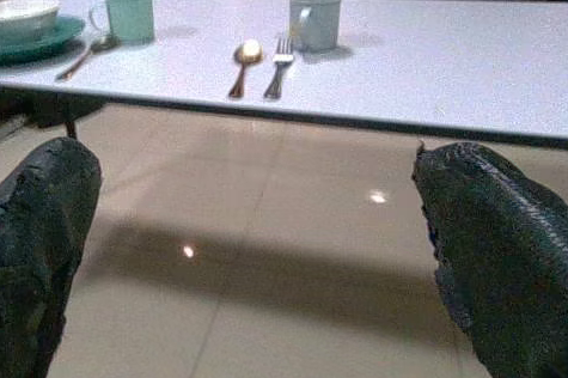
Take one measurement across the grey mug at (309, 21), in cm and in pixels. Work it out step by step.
Physical size ~ 7.1 cm
Opposite edges: (289, 20), (338, 24)
Size in the image = sqrt((338 - 289)**2 + (24 - 20)**2) = 49 px
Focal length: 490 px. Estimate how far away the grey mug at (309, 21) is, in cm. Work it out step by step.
Distance from the camera = focal length * physical size / size in the image = 490 * 7.1 / 49 = 71.0 cm
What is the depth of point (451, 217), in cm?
8.5
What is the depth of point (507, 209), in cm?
7.4
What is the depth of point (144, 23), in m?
0.788
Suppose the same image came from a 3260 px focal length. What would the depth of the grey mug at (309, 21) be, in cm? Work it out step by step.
Distance from the camera = focal length * physical size / size in the image = 3260 * 7.1 / 49 = 472.4 cm
